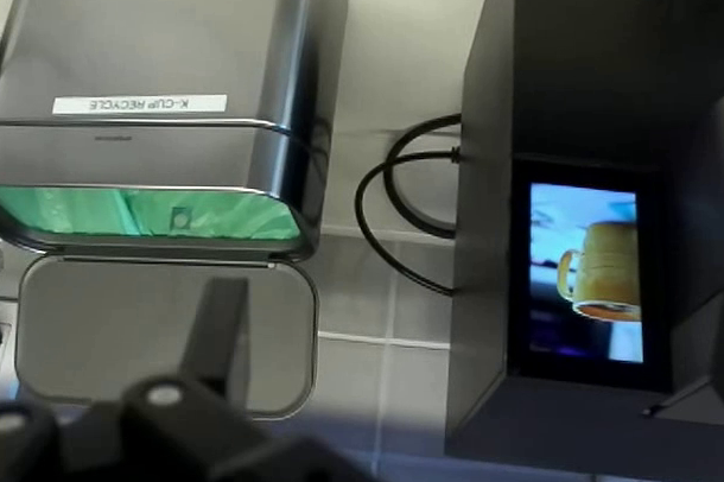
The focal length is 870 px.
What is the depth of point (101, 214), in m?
0.591
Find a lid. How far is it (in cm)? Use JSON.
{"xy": [106, 336], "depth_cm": 64.3}
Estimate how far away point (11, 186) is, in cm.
56.3
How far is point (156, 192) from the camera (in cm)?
55.3
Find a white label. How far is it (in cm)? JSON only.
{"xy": [148, 105], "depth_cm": 57.1}
